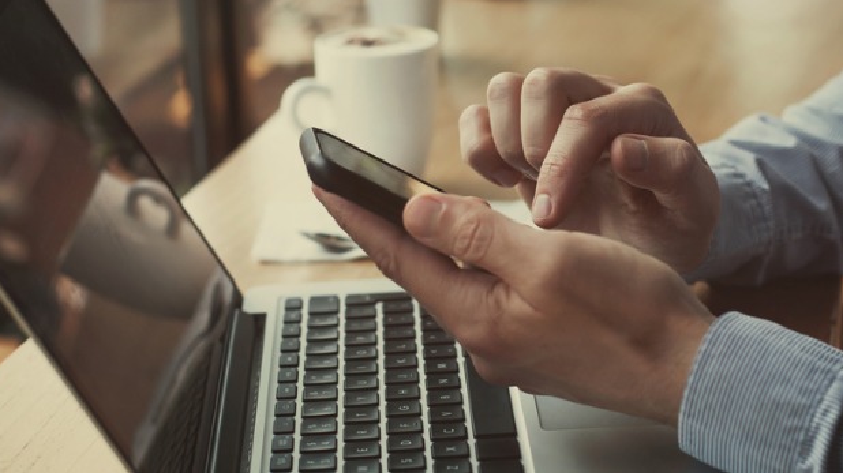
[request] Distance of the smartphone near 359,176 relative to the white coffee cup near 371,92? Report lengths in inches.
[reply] 18.8 inches.
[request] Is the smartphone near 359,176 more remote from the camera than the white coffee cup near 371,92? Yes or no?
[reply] No.
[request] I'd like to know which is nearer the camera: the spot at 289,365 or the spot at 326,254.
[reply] The spot at 289,365.
